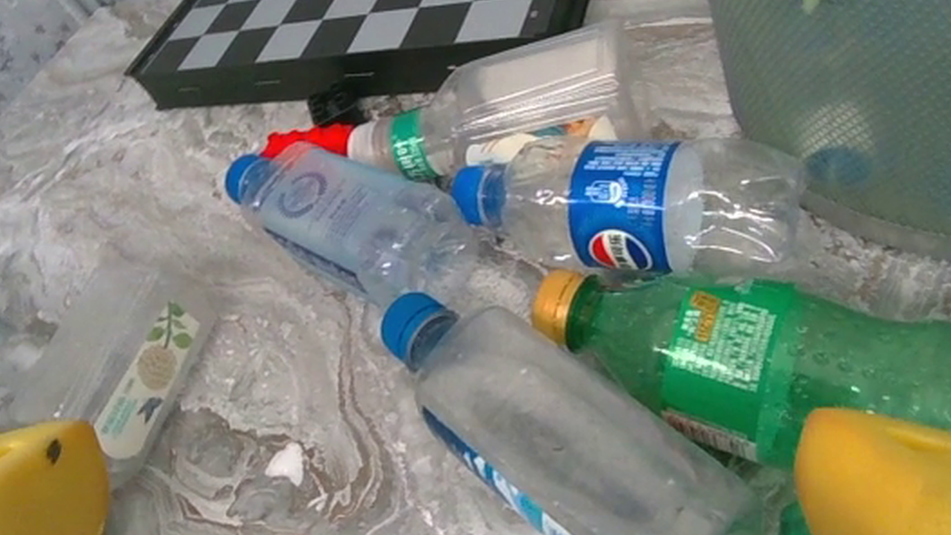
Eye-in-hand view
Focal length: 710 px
Prompt: On which side should I place a label so it stays clear of the green bottle at (733, 362), left or right?
Response: Left.

Prompt: If the yellow cap at (559, 286) is going to bump into the green bottle at (733, 362) by moving sideways, it has to move which way in the picture, right or left?
Response: Right.

